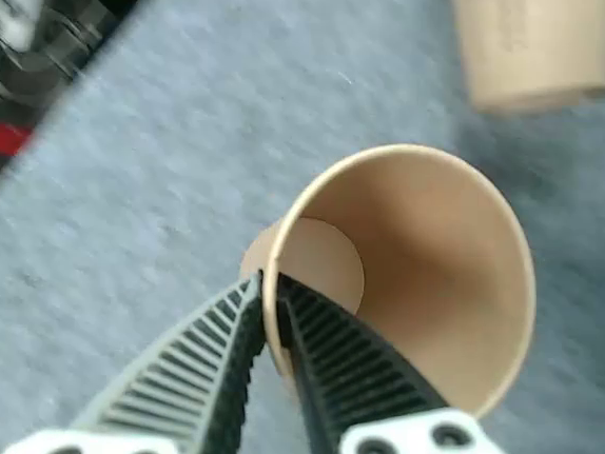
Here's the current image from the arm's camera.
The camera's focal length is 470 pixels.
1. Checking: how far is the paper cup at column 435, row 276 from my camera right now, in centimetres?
17 cm.
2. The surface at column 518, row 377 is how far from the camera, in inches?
8 in.
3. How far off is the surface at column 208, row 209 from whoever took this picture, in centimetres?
25 cm.
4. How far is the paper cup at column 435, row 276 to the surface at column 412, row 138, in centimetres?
8 cm.
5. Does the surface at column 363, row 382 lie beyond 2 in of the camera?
Yes.
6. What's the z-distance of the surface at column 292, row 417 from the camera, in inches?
9 in.
